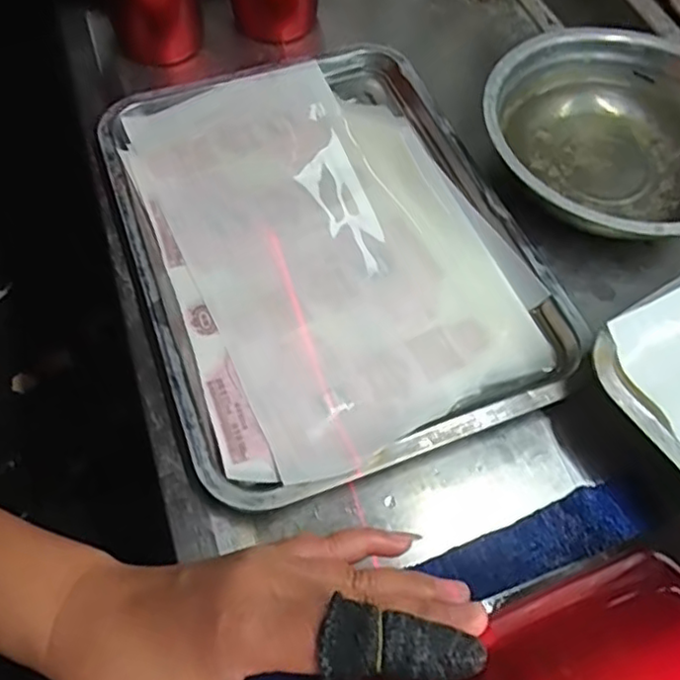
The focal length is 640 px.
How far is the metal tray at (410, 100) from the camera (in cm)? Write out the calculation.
Opposite edges: (191, 77), (353, 489)
Real span ~ 31.0 cm
Span in pixels = sqrt((353 - 191)**2 + (489 - 77)**2) = 443 px
Depth = focal length * real span / span in pixels = 640 * 31.0 / 443 = 44.8 cm
